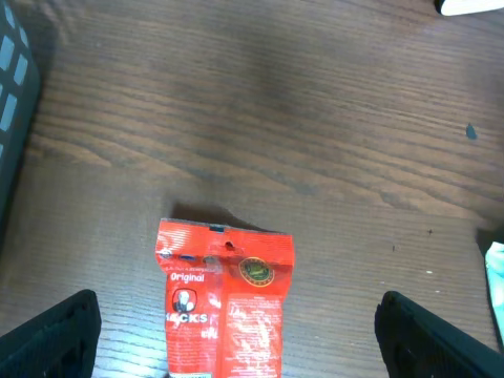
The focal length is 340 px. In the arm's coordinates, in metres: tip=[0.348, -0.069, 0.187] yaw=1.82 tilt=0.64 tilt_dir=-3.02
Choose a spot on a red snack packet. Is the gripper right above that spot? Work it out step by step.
Red snack packet: pixel (227, 266)
Going straight down, the gripper lands at: (212, 273)
Gap right in the picture ≈ 0.011 m
Gap up in the picture ≈ 0.006 m
Picture right, in the arm's axes = (cos(yaw), sin(yaw)) = (cos(1.82), sin(1.82)) = (-0.247, 0.969)
Picture up, in the arm's axes = (-sin(yaw), cos(yaw)) = (-0.969, -0.247)
Move = gap right × picture right + gap up × picture up = 0.011 × (-0.247, 0.969) + 0.006 × (-0.969, -0.247) = (-0.009, 0.009) m
Goal = tip + move = (0.348, -0.069) + (-0.009, 0.009) = (0.339, -0.060) m
Length of the move = √((-0.009)² + 0.009²) = 0.013 m
Lined up (within 0.02 m)? 0.013 < 0.02, so yes
